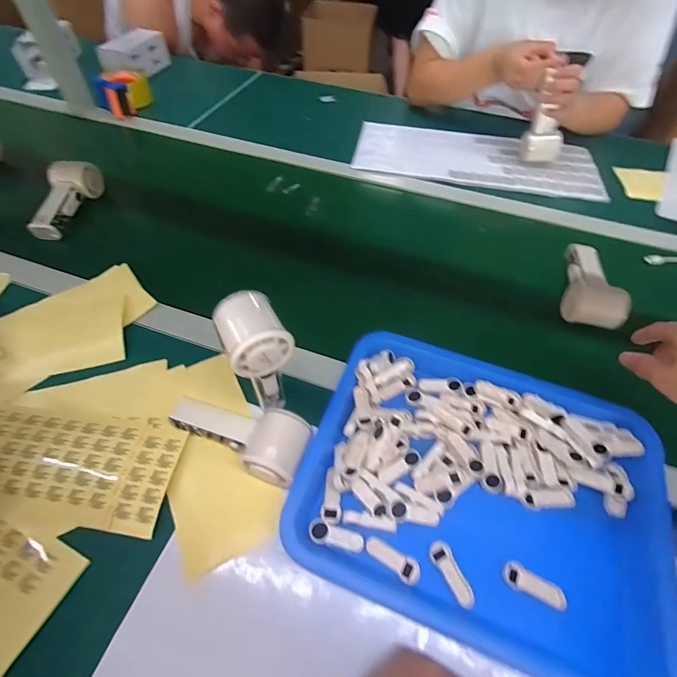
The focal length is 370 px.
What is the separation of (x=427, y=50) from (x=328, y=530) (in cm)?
95.4

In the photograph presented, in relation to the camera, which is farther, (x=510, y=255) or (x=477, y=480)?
(x=510, y=255)

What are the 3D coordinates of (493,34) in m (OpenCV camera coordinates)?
(0.332, -0.650, 0.803)

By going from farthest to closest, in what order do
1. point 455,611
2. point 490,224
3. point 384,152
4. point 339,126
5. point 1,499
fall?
point 339,126
point 384,152
point 490,224
point 1,499
point 455,611

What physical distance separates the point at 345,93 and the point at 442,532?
1.000 m

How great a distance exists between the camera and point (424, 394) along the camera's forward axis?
0.432m

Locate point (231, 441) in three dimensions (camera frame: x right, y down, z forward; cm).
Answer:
(-10.8, 10.5, 38.1)

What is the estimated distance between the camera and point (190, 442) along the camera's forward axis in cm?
39.8

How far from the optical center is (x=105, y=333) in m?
0.491

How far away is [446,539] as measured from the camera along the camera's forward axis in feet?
1.147

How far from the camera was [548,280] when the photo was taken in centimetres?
66.9

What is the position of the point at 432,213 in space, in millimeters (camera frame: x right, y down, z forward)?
(172, -227, 683)

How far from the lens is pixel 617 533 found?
353mm

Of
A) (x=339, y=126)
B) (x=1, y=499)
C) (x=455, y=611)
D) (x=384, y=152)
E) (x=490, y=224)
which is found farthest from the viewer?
(x=339, y=126)

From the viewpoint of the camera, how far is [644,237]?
1.945 ft

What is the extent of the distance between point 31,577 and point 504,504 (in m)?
0.438

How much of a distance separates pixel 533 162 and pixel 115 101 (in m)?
0.892

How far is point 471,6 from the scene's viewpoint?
77.3 cm

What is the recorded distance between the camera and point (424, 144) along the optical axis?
0.803 metres

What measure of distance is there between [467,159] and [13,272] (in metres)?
0.917

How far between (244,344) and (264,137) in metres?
0.850

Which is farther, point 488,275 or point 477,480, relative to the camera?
point 488,275

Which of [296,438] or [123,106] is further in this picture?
[123,106]
